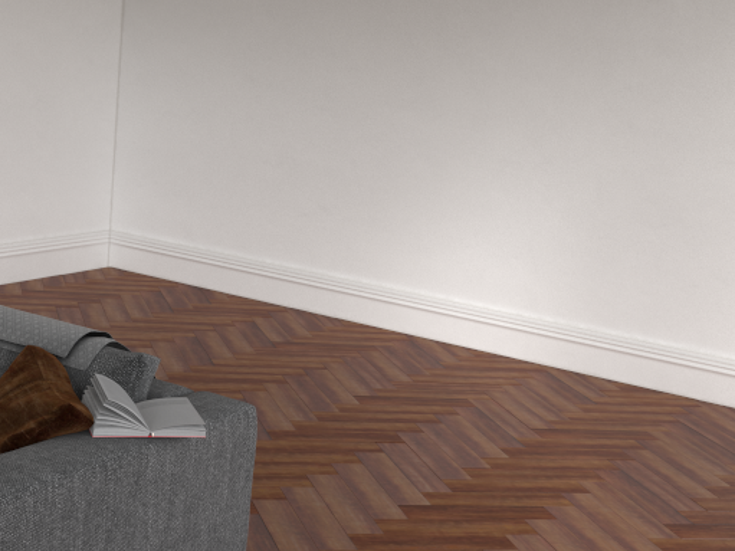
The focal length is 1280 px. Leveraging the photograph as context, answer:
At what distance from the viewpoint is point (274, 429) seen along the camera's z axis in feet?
17.5

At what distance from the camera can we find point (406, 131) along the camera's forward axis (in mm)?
7274

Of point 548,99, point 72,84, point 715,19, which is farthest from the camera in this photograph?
point 72,84

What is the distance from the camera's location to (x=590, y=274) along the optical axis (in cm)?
686

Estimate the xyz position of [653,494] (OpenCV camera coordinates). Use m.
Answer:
(1.13, 0.86, 5.08)

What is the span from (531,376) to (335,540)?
2.71m

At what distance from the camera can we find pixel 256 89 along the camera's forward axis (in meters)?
7.70

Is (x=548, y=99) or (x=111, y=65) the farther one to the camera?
(x=111, y=65)

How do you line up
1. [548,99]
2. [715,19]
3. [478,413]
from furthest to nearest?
[548,99] > [715,19] > [478,413]

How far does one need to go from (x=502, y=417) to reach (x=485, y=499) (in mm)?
1148

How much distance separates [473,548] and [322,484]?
0.71 m

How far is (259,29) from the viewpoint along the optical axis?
7648 millimetres

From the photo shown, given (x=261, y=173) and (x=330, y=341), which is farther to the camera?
(x=261, y=173)

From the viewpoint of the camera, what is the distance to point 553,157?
6.89 metres

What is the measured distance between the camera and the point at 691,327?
6644mm

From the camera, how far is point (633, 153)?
670cm

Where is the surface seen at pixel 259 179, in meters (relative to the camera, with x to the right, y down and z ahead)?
(-0.65, -0.58, 7.76)

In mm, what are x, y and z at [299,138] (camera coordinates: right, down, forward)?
(-402, -798, 7600)

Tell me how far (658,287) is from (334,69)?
221cm

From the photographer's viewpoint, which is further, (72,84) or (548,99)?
(72,84)

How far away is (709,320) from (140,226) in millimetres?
3623

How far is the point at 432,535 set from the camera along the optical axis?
172 inches

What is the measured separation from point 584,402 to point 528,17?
6.68 ft
